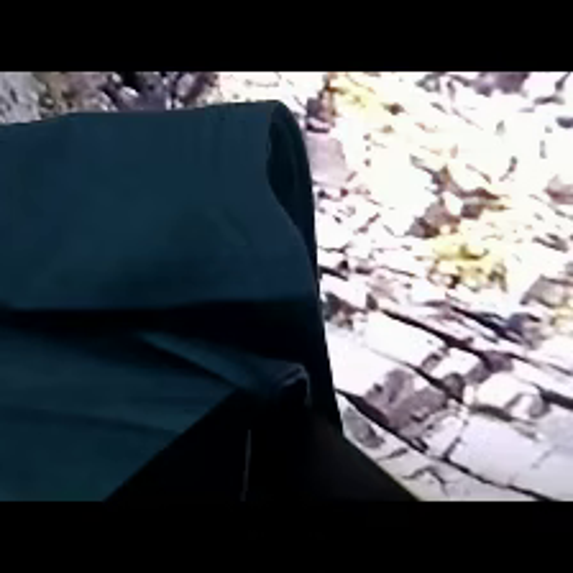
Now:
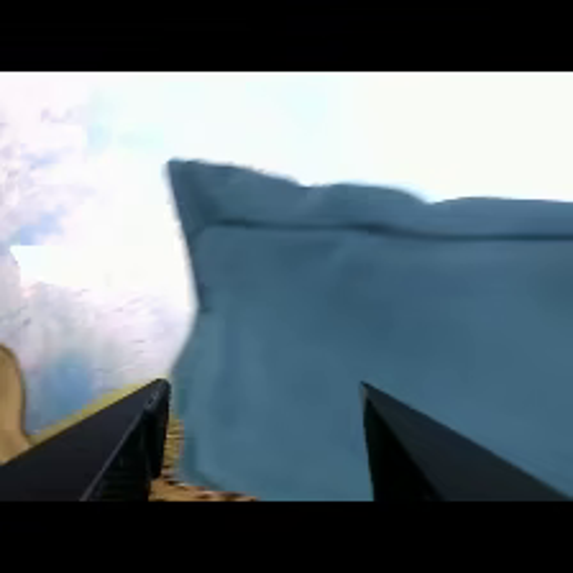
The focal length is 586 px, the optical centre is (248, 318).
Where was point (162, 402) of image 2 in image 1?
on the gripper
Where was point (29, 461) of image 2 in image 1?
on the gripper
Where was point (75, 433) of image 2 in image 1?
on the gripper
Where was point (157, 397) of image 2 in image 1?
on the gripper
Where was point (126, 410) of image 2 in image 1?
on the gripper
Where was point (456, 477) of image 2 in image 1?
on the gripper
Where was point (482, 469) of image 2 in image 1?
on the gripper
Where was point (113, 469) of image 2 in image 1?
on the gripper
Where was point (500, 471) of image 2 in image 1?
on the gripper
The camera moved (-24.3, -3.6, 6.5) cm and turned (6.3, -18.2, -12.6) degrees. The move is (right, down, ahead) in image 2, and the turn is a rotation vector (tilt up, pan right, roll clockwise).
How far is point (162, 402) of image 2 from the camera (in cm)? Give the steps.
Same point in image 1: it moves with the camera, so can't triangulate
Estimated depth ≈ 15.5 cm
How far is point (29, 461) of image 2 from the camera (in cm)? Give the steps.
Same point in image 1: it moves with the camera, so can't triangulate
Estimated depth ≈ 11.5 cm
